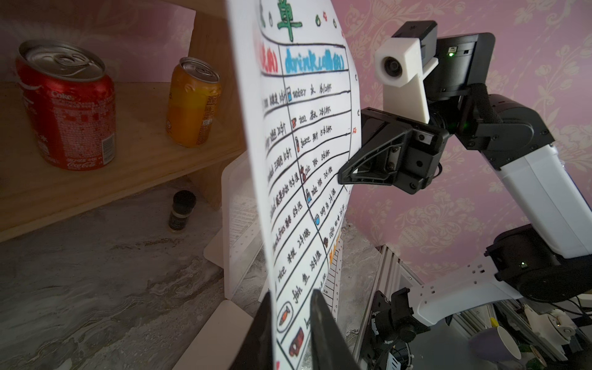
What are the components, in cm, of the vector that starts at the fingertips and ends at the small dark bottle? Use camera axes x right, y down, z forward. Answer: [-22.6, 0.6, 31.8]
